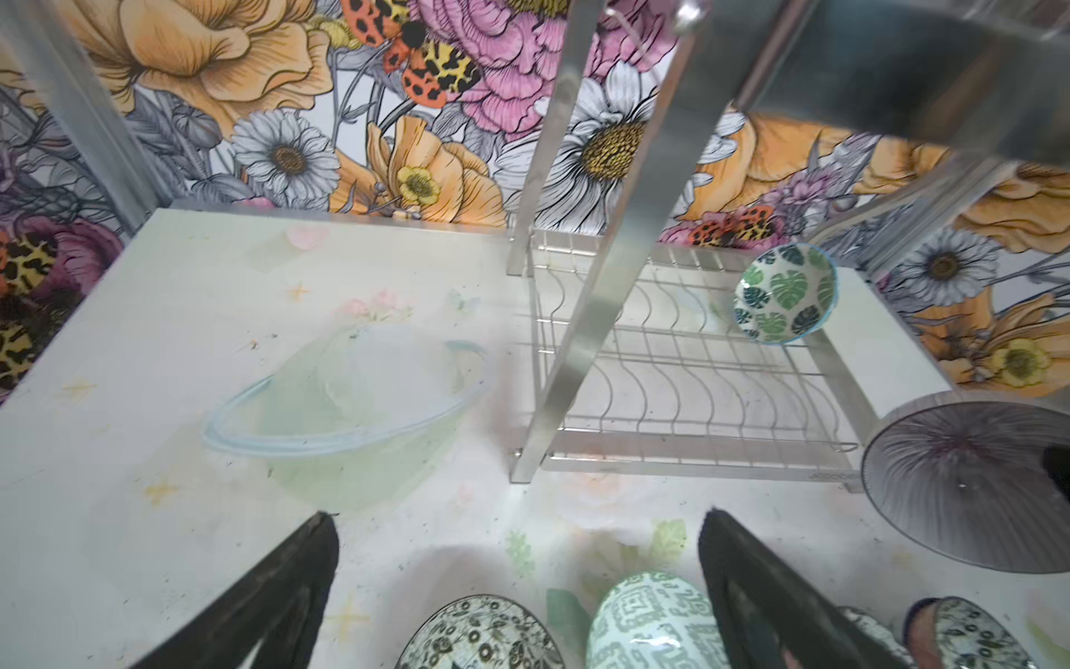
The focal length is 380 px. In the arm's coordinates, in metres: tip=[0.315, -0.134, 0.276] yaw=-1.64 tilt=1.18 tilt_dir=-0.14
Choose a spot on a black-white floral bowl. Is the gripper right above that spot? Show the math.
Black-white floral bowl: at (481, 635)
Where the gripper would land: (465, 620)
Error right in the picture: about 0.013 m
Error up in the picture: about -0.006 m
Picture right, in the arm's axes = (cos(yaw), sin(yaw)) = (cos(-1.64), sin(-1.64)) = (-0.069, -0.998)
Picture up, in the arm's axes = (-sin(yaw), cos(yaw)) = (0.998, -0.069)
Move = error right * picture right + error up * picture up = 0.013 * (-0.069, -0.998) + (-0.006) * (0.998, -0.069) = (-0.007, -0.013) m
Target = tip + move = (0.315, -0.134) + (-0.007, -0.013) = (0.308, -0.147) m
Distance to move = sqrt((-0.007)^2 + (-0.013)^2) = 0.015 m
Lined up (within 0.02 m)? 0.015 < 0.02, so yes
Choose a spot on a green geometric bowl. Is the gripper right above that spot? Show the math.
Green geometric bowl: at (654, 619)
Where the gripper would land: (465, 620)
Error right in the picture: about 0.153 m
Error up in the picture: about 0.003 m
Picture right, in the arm's axes = (cos(yaw), sin(yaw)) = (cos(-1.64), sin(-1.64)) = (-0.069, -0.998)
Picture up, in the arm's axes = (-sin(yaw), cos(yaw)) = (0.998, -0.069)
Move = error right * picture right + error up * picture up = 0.153 * (-0.069, -0.998) + 0.003 * (0.998, -0.069) = (-0.008, -0.153) m
Target = tip + move = (0.315, -0.134) + (-0.008, -0.153) = (0.307, -0.287) m
Distance to move = sqrt((-0.008)^2 + (-0.153)^2) = 0.153 m
Lined up (within 0.02 m)? 0.153 >= 0.02, so no
